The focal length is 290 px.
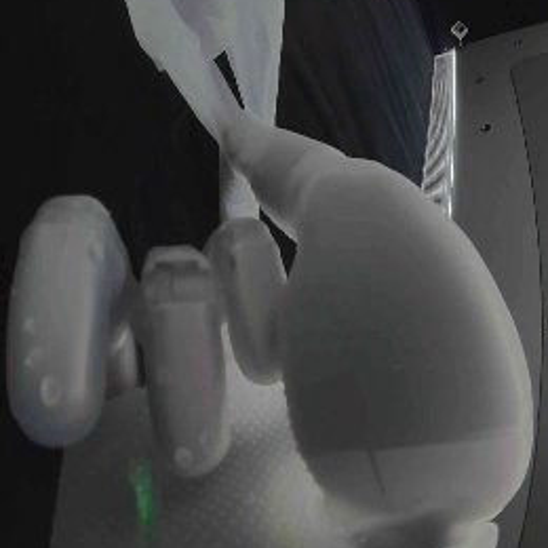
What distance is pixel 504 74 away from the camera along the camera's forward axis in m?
1.549

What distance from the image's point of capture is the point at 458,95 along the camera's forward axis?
1.838m

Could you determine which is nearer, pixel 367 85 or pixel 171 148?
pixel 171 148

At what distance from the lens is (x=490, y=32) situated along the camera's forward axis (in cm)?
177.2

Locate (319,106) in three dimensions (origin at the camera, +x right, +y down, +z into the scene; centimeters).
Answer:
(17.0, -50.8, 98.9)

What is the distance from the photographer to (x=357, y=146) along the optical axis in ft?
3.902

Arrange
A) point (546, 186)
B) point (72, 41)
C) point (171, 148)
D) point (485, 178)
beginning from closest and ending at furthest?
1. point (72, 41)
2. point (171, 148)
3. point (546, 186)
4. point (485, 178)

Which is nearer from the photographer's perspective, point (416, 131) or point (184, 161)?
point (184, 161)

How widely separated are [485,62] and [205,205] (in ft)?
8.642

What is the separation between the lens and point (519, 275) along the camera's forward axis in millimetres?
1089

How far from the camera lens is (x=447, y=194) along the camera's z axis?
5.227 feet

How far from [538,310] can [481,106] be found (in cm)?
139.4

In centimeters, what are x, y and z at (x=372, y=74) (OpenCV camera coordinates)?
(51.4, -83.2, 127.9)

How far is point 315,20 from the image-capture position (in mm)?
936

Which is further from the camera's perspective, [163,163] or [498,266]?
[498,266]

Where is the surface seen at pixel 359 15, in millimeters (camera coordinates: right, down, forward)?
(436, -1066, 1173)

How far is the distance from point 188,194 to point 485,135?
1.984m

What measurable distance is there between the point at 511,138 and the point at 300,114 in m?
1.550

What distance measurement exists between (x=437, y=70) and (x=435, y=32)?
33.9 cm

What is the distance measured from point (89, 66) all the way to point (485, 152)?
6.852 ft

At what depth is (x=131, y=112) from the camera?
0.500m

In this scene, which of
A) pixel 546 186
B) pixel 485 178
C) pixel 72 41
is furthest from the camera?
pixel 485 178

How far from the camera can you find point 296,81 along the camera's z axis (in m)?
0.888
